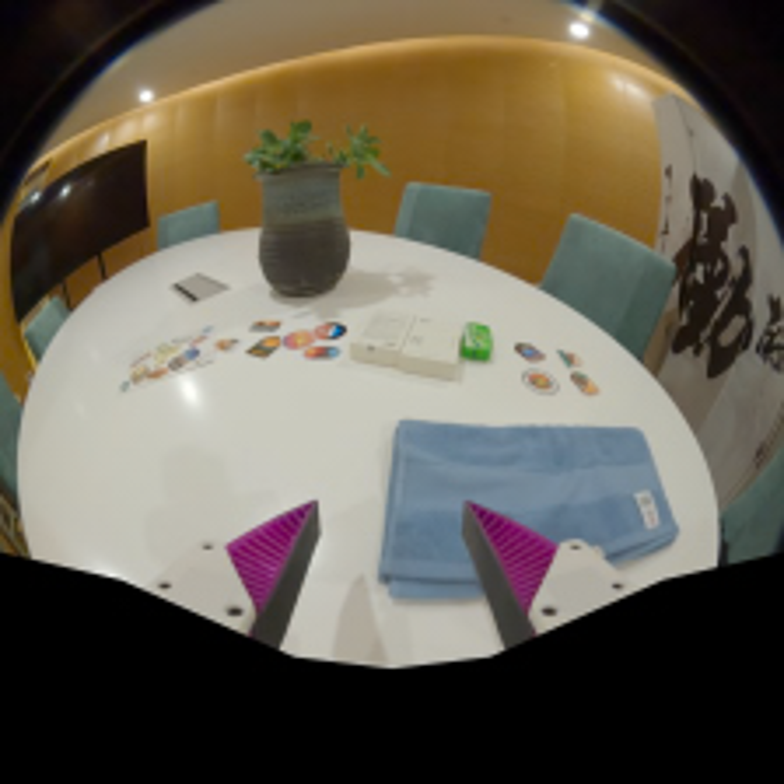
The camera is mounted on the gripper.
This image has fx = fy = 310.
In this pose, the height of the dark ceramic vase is 267 mm.
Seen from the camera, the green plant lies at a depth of 393 mm.
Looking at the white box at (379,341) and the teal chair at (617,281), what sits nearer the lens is the white box.
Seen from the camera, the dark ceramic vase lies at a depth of 509 mm.
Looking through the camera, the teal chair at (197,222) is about 1486 mm away.
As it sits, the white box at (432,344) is 30 mm tall.
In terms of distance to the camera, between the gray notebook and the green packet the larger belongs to the gray notebook.
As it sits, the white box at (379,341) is 32 mm tall.
